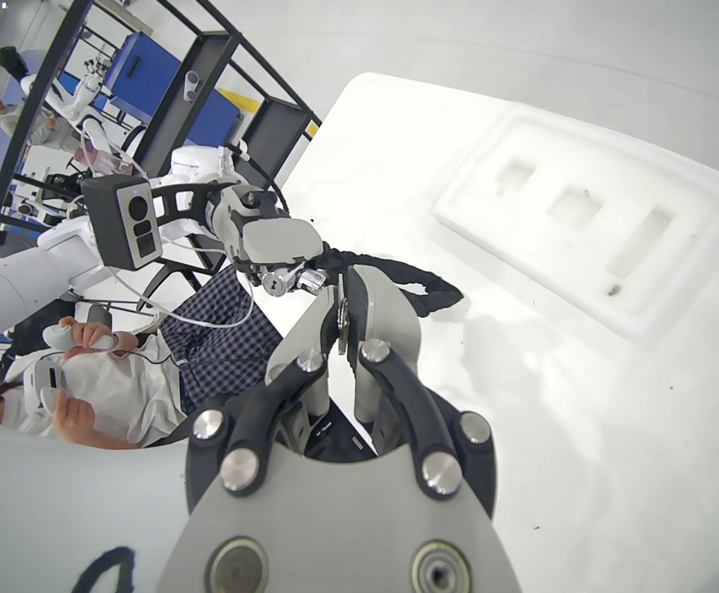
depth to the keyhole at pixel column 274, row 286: 0.211 m
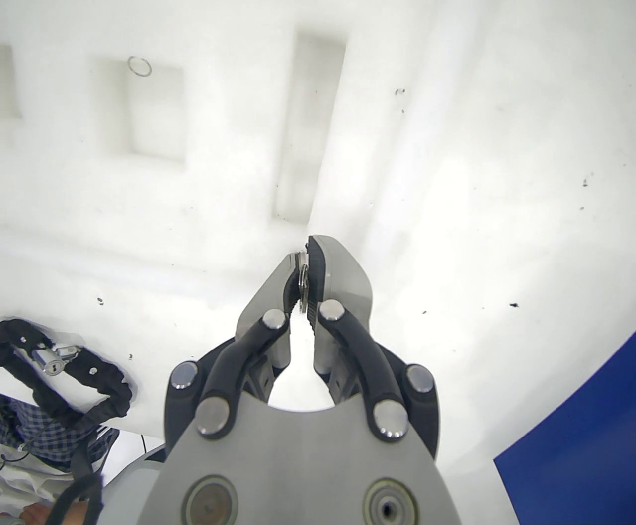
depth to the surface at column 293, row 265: 0.119 m
